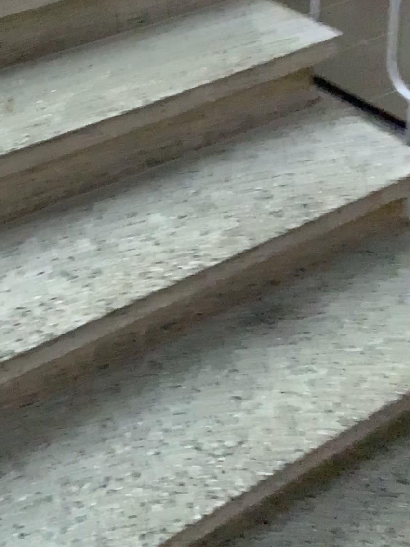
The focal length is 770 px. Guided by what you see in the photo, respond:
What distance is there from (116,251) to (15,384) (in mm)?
286

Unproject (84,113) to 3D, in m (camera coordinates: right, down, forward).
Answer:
(-0.22, -0.29, 1.40)

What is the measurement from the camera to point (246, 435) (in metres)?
1.22

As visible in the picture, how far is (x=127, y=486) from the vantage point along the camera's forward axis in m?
1.16

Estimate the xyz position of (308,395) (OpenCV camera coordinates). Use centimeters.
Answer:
(17, 20, 127)

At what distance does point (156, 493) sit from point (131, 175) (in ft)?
2.13

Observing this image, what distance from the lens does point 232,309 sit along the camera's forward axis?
4.73 ft

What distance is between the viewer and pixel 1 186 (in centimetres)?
137

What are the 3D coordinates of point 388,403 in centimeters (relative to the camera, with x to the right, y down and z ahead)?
(29, 21, 127)

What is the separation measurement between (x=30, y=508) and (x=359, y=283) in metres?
0.73

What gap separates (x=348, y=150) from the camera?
157 centimetres

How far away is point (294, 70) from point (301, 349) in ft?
2.00

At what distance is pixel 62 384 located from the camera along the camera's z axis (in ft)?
4.29

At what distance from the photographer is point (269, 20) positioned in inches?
66.5

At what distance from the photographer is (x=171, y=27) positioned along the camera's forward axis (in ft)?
5.55

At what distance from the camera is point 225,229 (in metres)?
1.38
